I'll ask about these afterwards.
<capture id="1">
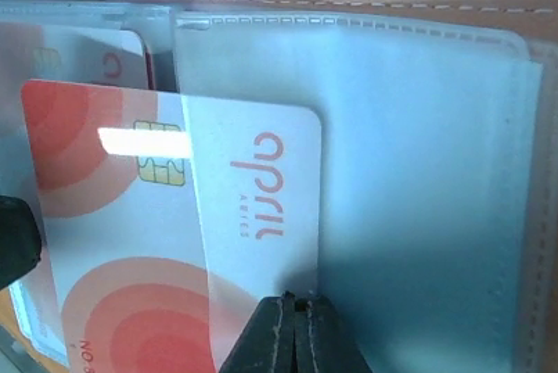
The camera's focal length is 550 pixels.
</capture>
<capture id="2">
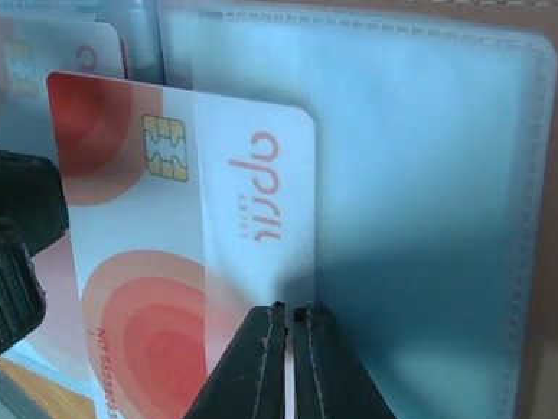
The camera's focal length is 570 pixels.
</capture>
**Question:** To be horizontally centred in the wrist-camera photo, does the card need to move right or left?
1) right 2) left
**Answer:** 1

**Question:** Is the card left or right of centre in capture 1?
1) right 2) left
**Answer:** 2

